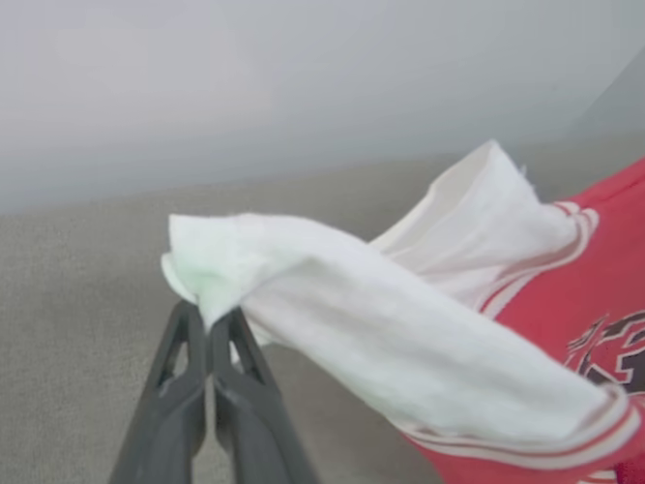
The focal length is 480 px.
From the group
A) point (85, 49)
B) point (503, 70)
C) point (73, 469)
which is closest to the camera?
point (73, 469)

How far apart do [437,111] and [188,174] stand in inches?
11.47

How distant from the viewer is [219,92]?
454mm

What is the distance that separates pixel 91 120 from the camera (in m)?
0.427

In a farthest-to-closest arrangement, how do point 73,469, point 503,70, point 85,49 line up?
point 503,70, point 85,49, point 73,469

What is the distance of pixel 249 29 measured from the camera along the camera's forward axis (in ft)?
1.353

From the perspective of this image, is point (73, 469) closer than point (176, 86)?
Yes

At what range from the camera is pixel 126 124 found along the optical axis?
0.445 meters

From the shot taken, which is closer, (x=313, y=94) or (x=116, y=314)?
(x=116, y=314)

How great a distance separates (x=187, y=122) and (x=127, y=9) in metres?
0.132

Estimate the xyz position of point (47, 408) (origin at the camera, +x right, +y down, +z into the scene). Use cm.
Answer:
(-17.9, 11.2, 27.9)

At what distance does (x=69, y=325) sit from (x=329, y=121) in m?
0.348

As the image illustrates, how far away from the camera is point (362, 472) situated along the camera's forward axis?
30.4cm

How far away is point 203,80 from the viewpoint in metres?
0.437

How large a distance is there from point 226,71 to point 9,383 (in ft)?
1.071

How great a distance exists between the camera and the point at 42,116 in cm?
40.4

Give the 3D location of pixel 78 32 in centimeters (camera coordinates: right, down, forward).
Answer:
(-20.0, -17.6, 35.6)

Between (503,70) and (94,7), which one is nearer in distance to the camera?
(94,7)

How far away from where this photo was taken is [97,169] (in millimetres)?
473

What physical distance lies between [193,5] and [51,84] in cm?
14.7

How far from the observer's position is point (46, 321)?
12.22 inches

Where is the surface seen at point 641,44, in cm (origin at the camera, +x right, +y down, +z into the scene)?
(34.0, -21.5, 58.7)

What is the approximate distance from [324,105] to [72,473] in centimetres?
41.0
